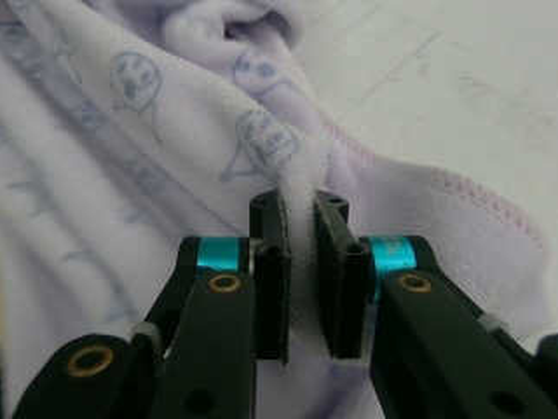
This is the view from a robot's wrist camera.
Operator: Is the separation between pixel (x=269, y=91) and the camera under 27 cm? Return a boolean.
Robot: True
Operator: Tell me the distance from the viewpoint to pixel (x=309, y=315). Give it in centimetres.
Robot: 9.2
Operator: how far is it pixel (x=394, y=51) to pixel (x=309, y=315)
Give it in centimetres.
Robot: 16.5
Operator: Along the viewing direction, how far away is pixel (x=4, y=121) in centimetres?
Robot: 14.7
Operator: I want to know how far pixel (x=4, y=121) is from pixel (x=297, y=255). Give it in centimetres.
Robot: 13.6
